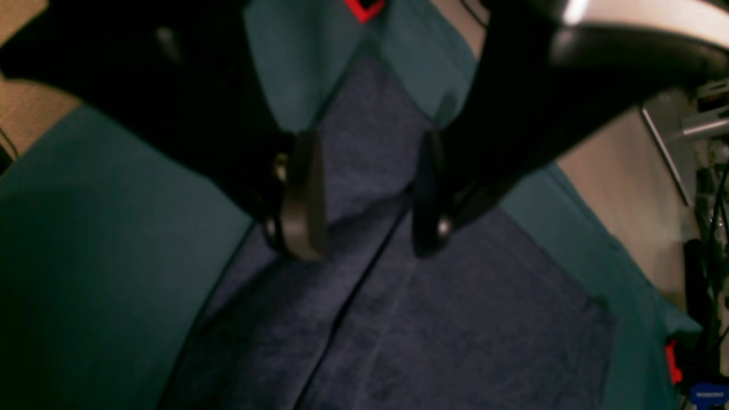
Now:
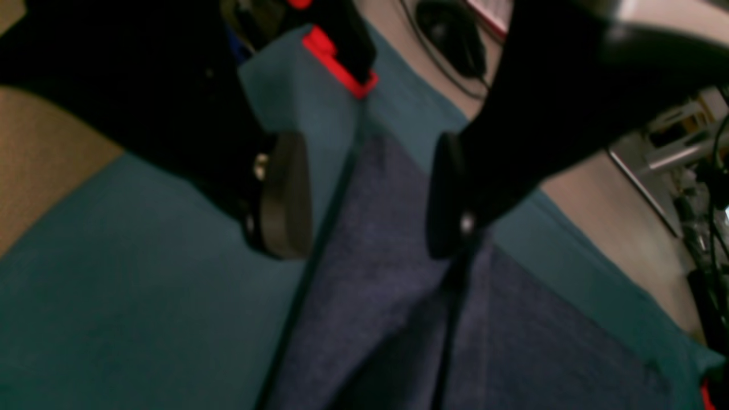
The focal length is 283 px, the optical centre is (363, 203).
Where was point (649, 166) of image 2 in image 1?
[683, 132]
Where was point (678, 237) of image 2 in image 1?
[688, 206]
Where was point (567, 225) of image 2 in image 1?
[552, 171]
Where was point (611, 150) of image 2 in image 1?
[645, 110]
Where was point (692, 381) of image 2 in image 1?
[654, 336]
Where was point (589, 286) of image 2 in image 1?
[552, 225]
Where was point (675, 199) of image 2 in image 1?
[700, 170]
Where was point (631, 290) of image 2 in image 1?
[603, 238]
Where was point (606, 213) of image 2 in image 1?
[607, 168]
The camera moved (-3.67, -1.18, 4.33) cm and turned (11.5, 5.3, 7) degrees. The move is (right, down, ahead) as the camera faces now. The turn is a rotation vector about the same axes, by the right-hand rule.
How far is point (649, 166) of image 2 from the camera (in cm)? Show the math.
Same point in image 1: (683, 132)
Lens distortion: too large to triangulate
Depth ≈ 66.6 cm
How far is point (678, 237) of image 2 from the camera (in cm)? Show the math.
Same point in image 1: (688, 206)
Lens distortion: too large to triangulate
Depth ≈ 60.1 cm
